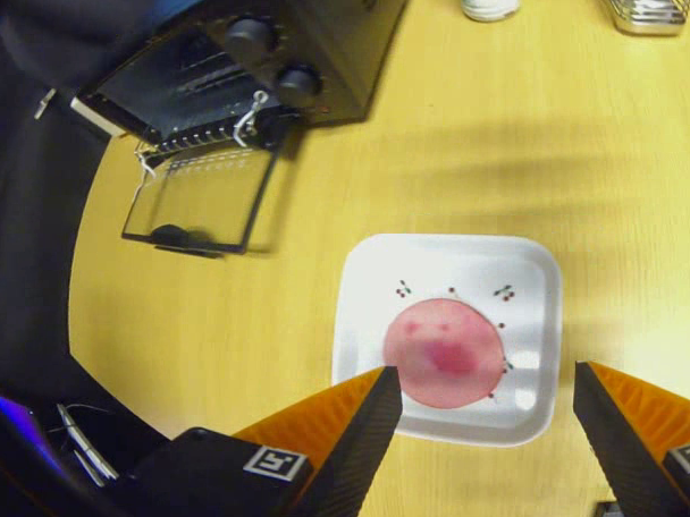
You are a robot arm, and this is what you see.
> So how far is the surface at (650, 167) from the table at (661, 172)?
0.4 inches
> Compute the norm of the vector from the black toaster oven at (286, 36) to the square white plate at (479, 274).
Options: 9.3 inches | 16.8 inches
9.3 inches
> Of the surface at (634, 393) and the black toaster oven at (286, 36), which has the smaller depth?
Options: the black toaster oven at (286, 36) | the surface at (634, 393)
the surface at (634, 393)
